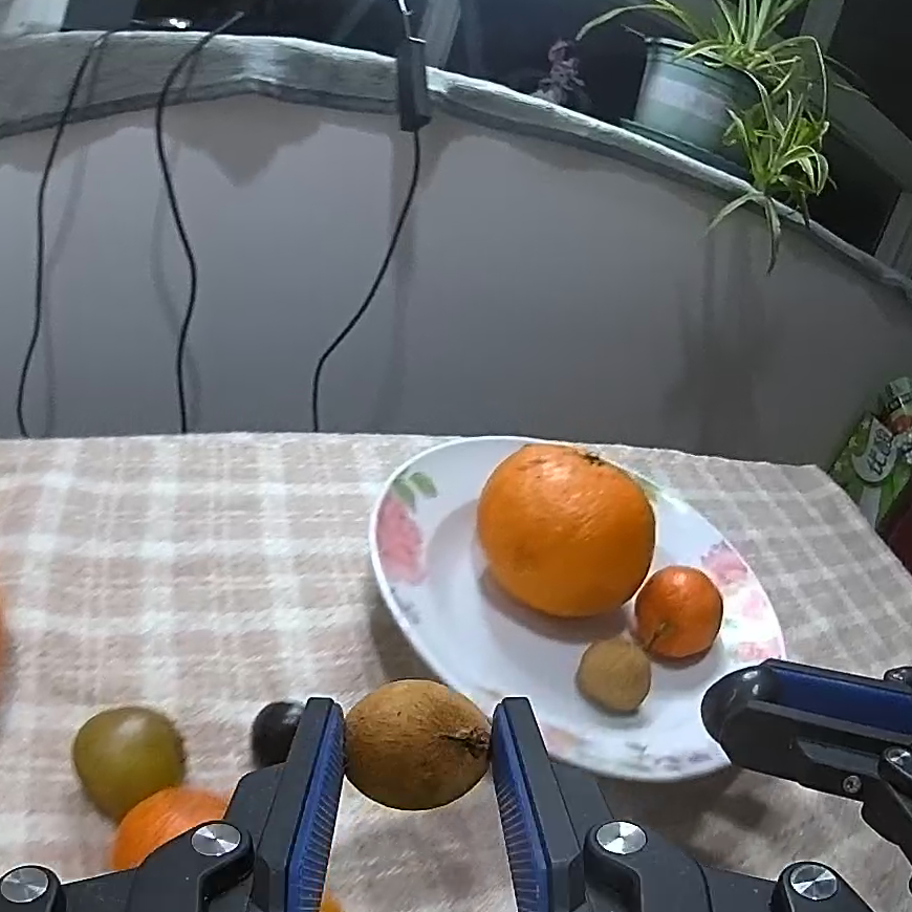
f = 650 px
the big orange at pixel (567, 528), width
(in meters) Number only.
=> 0.071
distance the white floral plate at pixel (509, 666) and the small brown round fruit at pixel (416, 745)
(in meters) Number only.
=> 0.128
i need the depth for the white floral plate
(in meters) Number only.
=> 0.238
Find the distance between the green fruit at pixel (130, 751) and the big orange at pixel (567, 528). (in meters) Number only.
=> 0.161
